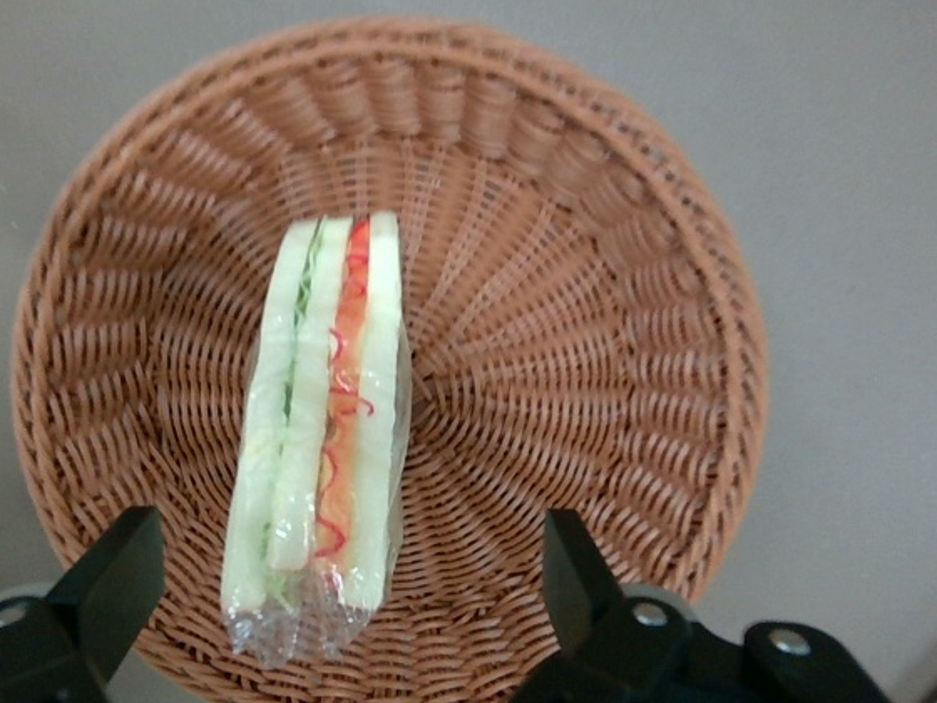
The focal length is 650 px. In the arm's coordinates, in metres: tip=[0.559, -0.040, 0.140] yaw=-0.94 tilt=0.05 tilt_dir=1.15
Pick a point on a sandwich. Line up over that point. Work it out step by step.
Sandwich: at (322, 420)
Going straight down, the gripper lands at: (368, 468)
Gap right in the image: about -0.015 m
Gap up in the image: about 0.013 m
Image right, in the arm's axes = (cos(yaw), sin(yaw)) = (cos(-0.94), sin(-0.94)) = (0.590, -0.808)
Image up, in the arm's axes = (-sin(yaw), cos(yaw)) = (0.808, 0.590)
Move = gap right * image right + gap up * image up = -0.015 * (0.590, -0.808) + 0.013 * (0.808, 0.590) = (0.002, 0.020) m
New position = tip + move = (0.559, -0.040) + (0.002, 0.020) = (0.561, -0.020) m
Distance to move = sqrt(0.002^2 + 0.020^2) = 0.02010 m
Lined up before the move (within 0.02 m)? 0.02010 >= 0.02, so no
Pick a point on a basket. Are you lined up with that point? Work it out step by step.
Basket: at (601, 235)
Going straight down, the gripper lands at: (368, 468)
Gap right in the image: about 0.094 m
Gap up in the image: about 0.069 m
Image right, in the arm's axes = (cos(yaw), sin(yaw)) = (cos(-0.94), sin(-0.94)) = (0.590, -0.808)
Image up, in the arm's axes = (-sin(yaw), cos(yaw)) = (0.808, 0.590)
Move = gap right * image right + gap up * image up = 0.094 * (0.590, -0.808) + 0.069 * (0.808, 0.590) = (0.111, -0.035) m
New position = tip + move = (0.559, -0.040) + (0.111, -0.035) = (0.670, -0.075) m
Distance to move = sqrt(0.111^2 + (-0.035)^2) = 0.116 m
Lined up (within 0.02 m)? 0.116 >= 0.02, so no
